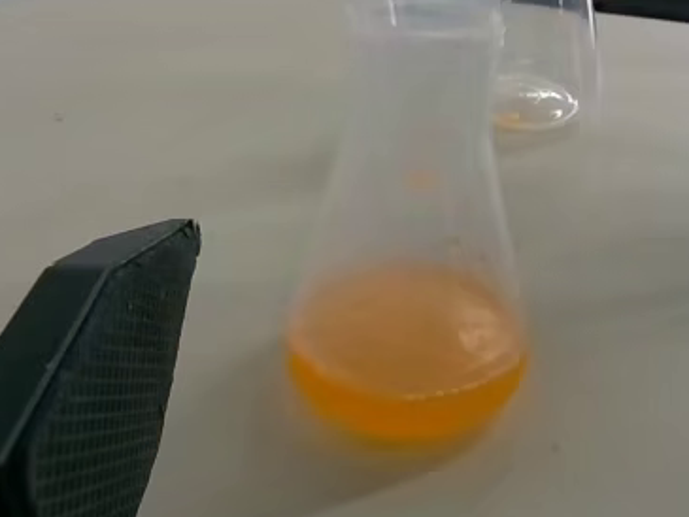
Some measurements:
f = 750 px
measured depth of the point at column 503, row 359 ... 0.252m
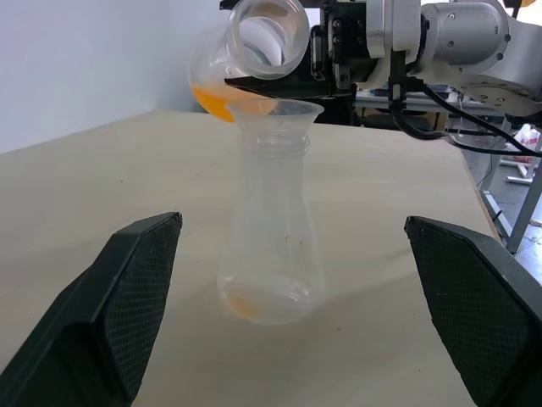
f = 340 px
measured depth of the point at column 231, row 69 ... 0.235m
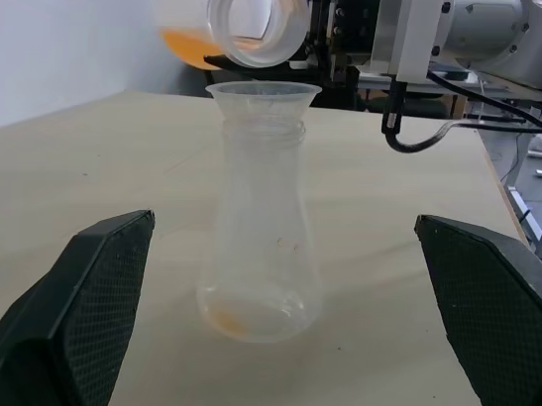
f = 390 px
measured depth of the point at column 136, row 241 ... 0.089m
